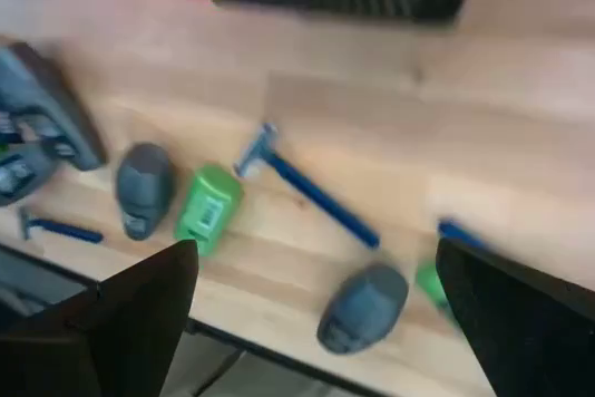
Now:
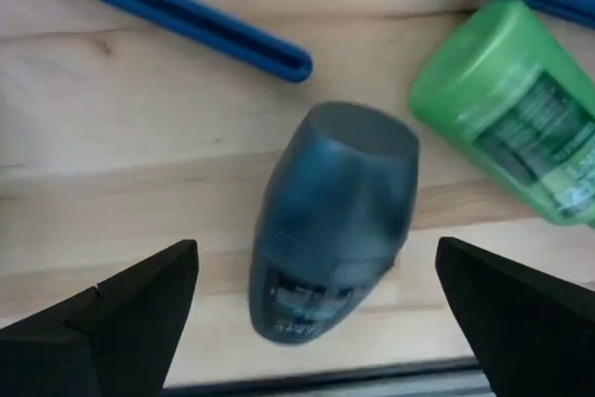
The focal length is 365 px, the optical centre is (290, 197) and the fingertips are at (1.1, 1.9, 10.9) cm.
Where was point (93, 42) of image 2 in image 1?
[297, 201]
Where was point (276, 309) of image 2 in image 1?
[330, 332]
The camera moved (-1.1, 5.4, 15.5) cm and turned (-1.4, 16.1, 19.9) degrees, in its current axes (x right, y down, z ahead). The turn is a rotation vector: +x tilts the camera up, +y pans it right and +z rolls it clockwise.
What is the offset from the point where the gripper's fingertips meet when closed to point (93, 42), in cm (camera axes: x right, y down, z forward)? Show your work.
Same point in image 1: (297, 201)
Lens distortion: small
Without the rotation = (297, 201) rotated by (1.4, -16.1, -19.9) degrees = (194, 208)
Shift in y = 208 - 42 = 166 px
Pixels from centre = 208 - 197 = 11 px
Depth = (focal length · move down - pixels from centre · move ahead) / shift = (365 · 5.4 - 11 · 15.5) / 166 = (1971 - 170.5) / 166 = 1800.5 / 166 = 10.8 cm
Right of the camera = (x - centre x) · depth / focal length = (93 - 290) · 10.8 / 365 = -5.8 cm
Down from the camera = (y - centre y) · depth / focal length = (42 - 197) · 10.8 / 365 = -4.6 cm
Offset = (right, down, depth) - fingertips = (-5.8, -4.6, 10.8) - (1.1, 1.9, 10.9) = (-6.9, -6.5, -0.1) cm
Between the fingers? no
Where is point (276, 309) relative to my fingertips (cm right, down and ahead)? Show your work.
Same point in image 1: (330, 332)
Lens distortion: small
Without the rotation = (330, 332) rotated by (1.4, -16.1, -19.9) degrees = (271, 317)
Shift in y = 317 - 309 = 8 px, too small to triangulate
Depth ≈ 12.0 cm
Right of the camera = (x - centre x) · depth / focal length = (276 - 290) · 12.0 / 365 = -0.5 cm
Down from the camera = (y - centre y) · depth / focal length = (309 - 197) · 12.0 / 365 = 3.7 cm
Offset = (right, down, depth) - fingertips = (-0.5, 3.7, 12.0) - (1.1, 1.9, 10.9) = (-1.6, 1.8, 1.1) cm
Between the fingers? no
